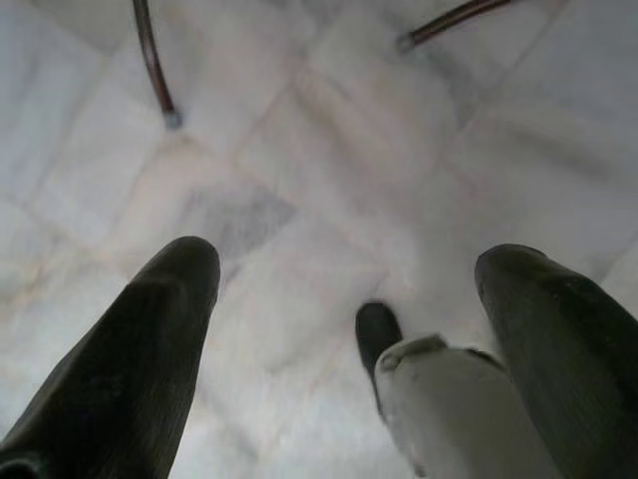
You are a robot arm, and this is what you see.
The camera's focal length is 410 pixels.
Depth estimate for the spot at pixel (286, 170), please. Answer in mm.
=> 637 mm.
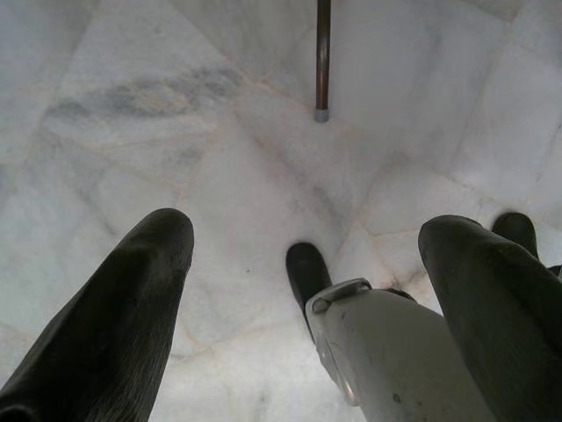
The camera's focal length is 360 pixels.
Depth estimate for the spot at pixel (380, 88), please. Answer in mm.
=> 608 mm.
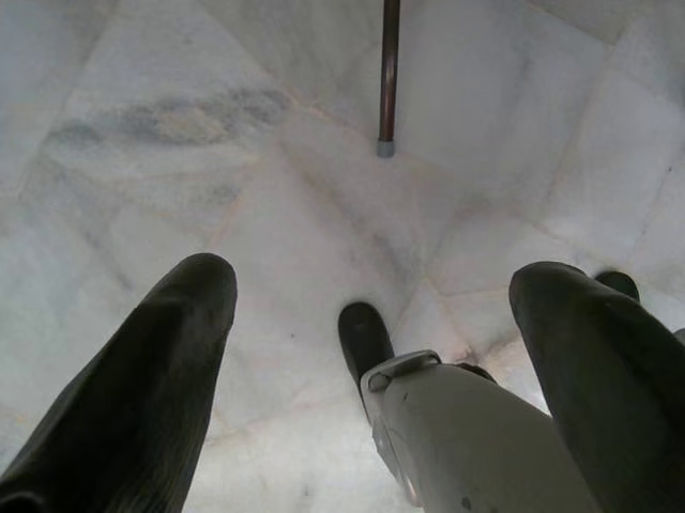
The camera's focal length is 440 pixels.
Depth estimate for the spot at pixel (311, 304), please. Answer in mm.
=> 611 mm.
